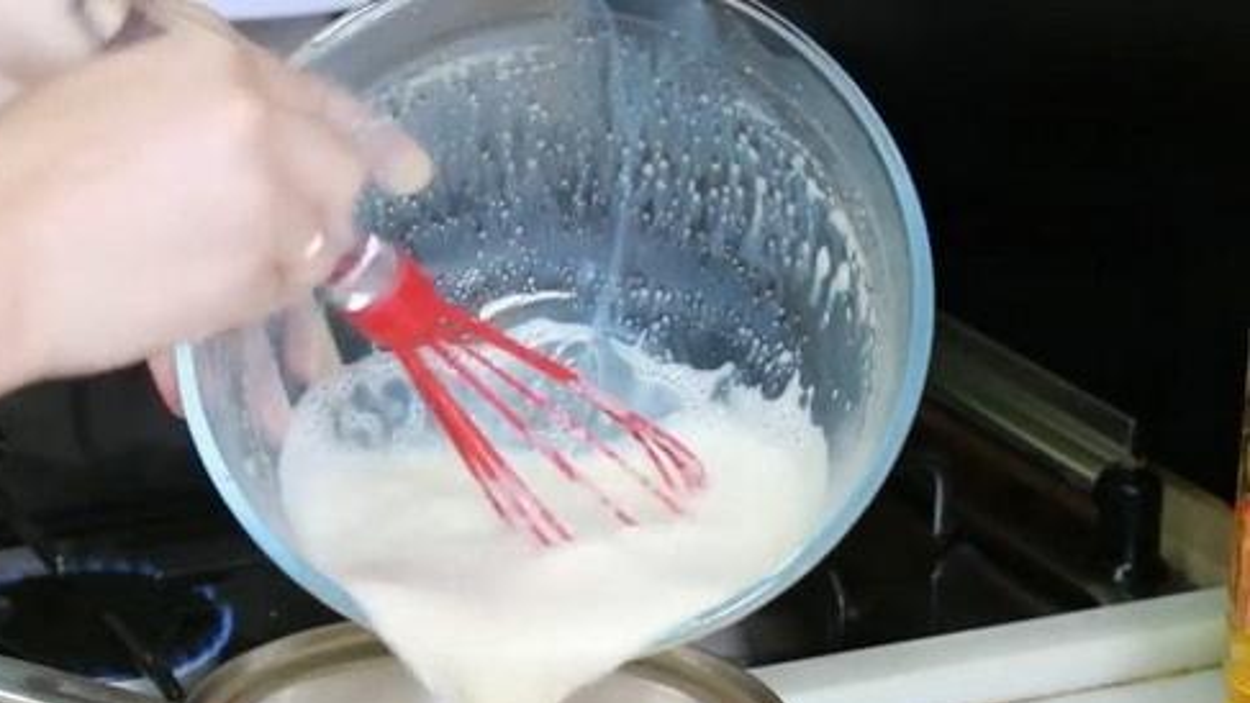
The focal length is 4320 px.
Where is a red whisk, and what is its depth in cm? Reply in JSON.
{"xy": [506, 393], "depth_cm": 117.7}
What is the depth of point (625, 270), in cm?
121.4
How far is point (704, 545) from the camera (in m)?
1.111
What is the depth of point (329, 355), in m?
1.165
